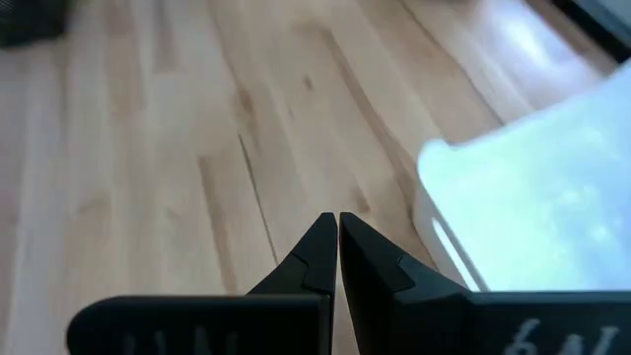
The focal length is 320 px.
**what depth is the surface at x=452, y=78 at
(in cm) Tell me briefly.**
31.1cm or so.

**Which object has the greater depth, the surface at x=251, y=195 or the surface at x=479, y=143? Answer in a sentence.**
The farther one is the surface at x=251, y=195.

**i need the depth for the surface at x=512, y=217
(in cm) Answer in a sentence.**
The depth is 24.8cm.

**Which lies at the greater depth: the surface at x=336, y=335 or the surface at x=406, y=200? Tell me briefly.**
Probably the surface at x=406, y=200.

